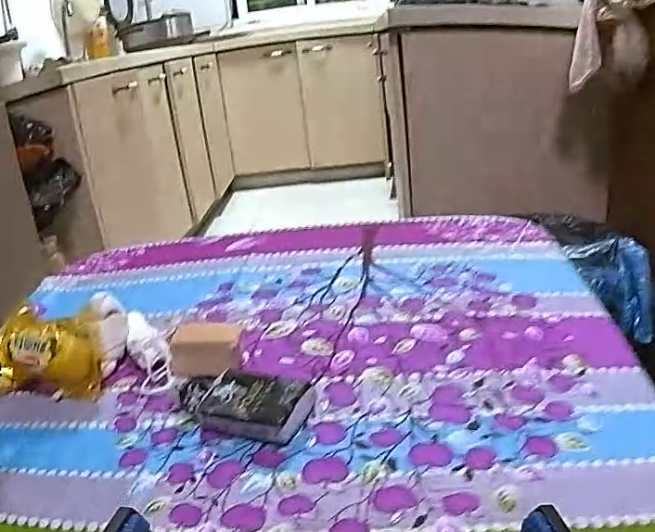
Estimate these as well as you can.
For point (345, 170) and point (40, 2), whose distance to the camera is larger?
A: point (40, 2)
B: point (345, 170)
B
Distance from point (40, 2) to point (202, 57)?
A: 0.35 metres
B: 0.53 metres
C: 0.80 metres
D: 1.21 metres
C
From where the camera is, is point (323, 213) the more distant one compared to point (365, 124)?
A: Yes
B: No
B
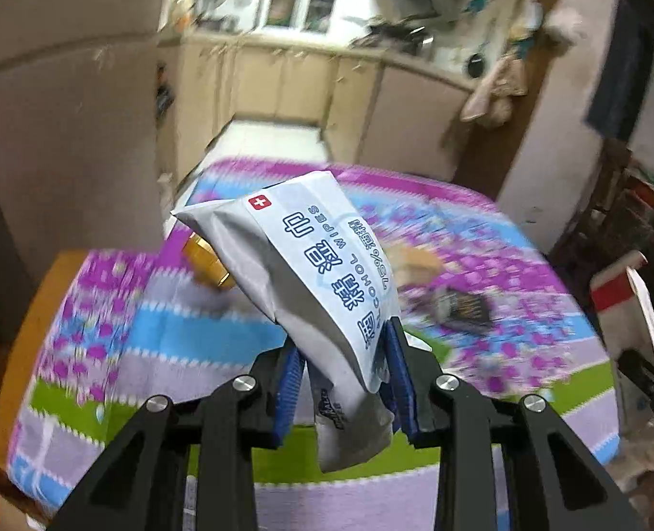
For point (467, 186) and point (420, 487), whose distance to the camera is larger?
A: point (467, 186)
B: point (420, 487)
A
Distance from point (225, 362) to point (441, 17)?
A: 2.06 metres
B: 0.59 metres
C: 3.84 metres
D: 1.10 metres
A
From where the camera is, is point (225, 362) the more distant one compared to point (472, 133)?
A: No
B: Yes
A
